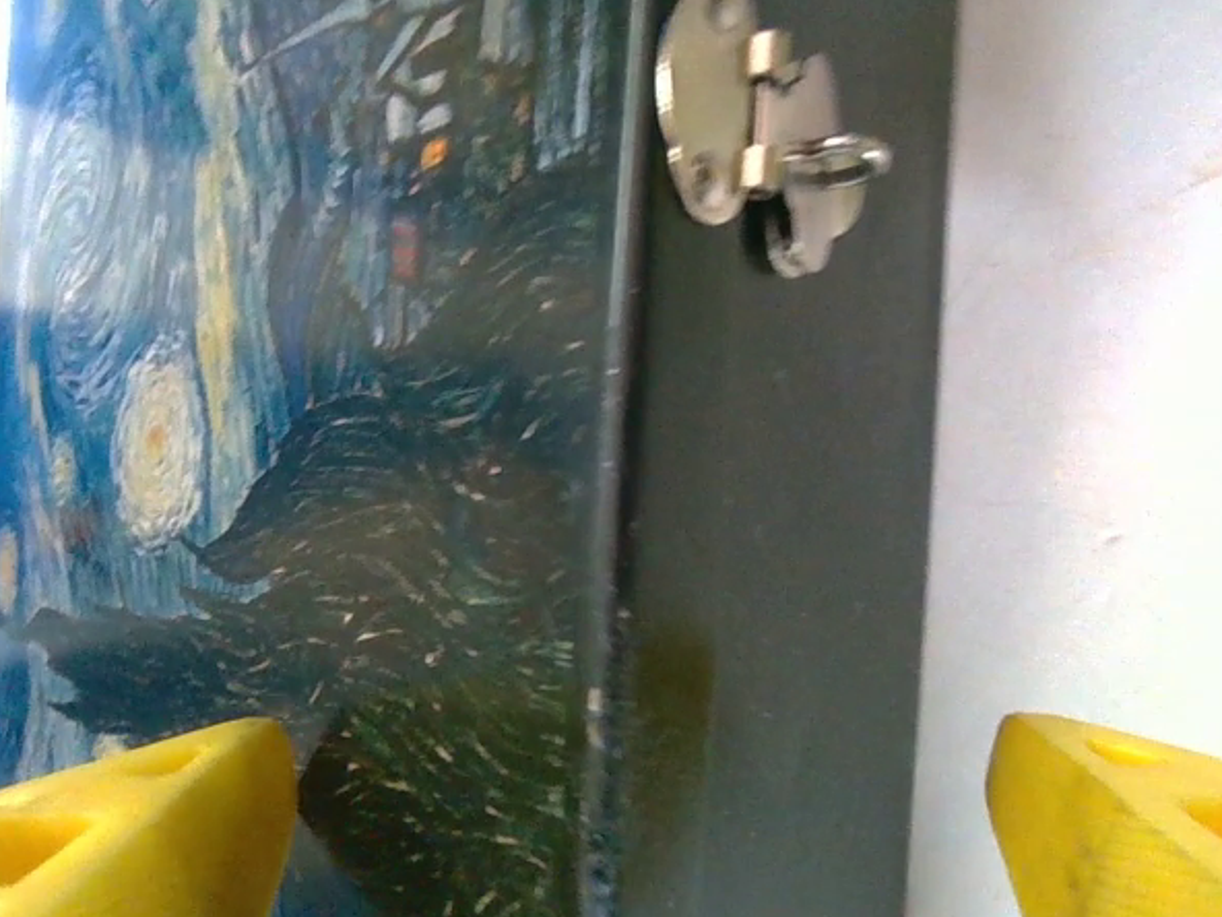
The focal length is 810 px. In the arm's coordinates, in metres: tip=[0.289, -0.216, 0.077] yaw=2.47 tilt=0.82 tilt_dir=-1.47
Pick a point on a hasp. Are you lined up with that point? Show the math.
Hasp: at (760, 139)
Spot straight below the gripper: (640, 759)
Offset right in the picture ≈ 0.022 m
Offset up in the picture ≈ 0.066 m
Picture right, in the arm's axes = (cos(yaw), sin(yaw)) = (cos(2.47), sin(2.47)) = (-0.783, 0.622)
Picture up, in the arm's axes = (-sin(yaw), cos(yaw)) = (-0.622, -0.783)
Move = offset right × picture right + offset up × picture up = 0.022 × (-0.783, 0.622) + 0.066 × (-0.622, -0.783) = (-0.058, -0.038) m
Goal = tip + move = (0.289, -0.216) + (-0.058, -0.038) = (0.231, -0.254) m
Distance to move = √((-0.058)² + (-0.038)²) = 0.069 m
Lined up (within 0.02 m)? 0.069 ≥ 0.02, so no
